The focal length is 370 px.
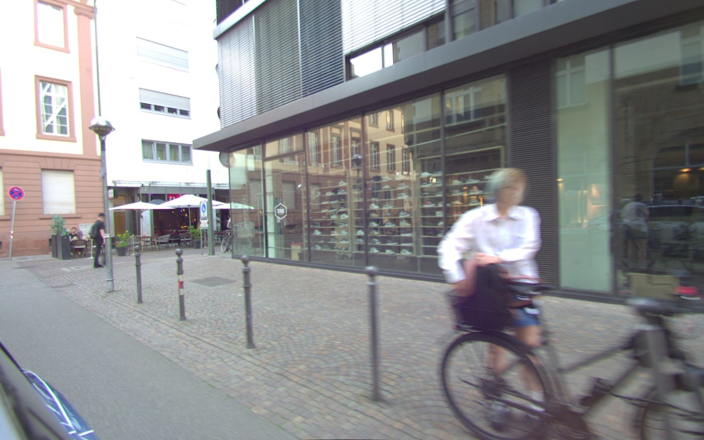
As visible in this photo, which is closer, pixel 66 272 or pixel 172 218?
pixel 66 272

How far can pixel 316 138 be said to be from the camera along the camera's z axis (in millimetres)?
10069

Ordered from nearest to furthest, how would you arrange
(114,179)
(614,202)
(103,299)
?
(614,202) < (103,299) < (114,179)

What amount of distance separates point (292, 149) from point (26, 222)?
15109 millimetres

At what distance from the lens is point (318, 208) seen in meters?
9.58

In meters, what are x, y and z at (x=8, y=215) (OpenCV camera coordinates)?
(-15.58, -0.16, 16.85)

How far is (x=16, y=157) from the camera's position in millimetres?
17086

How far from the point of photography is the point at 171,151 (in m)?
22.8

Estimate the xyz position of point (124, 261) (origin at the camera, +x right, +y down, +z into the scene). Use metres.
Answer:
(-8.84, 1.67, 14.57)

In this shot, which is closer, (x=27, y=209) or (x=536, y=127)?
(x=536, y=127)

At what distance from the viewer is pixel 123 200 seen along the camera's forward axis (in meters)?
21.5

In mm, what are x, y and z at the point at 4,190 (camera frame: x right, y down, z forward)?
(-15694, -1245, 16778)

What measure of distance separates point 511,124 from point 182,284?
24.9 feet

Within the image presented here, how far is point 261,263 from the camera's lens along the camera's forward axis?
11378 millimetres

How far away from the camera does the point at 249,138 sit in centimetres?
1141

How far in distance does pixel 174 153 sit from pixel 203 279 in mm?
16501

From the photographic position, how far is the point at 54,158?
18088 millimetres

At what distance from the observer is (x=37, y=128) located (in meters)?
17.7

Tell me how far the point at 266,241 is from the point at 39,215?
13.9m

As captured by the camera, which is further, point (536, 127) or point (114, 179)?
point (114, 179)

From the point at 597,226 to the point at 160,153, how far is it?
22.6 metres

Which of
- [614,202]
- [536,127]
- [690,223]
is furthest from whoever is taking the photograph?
[690,223]

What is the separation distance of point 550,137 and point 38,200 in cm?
2162
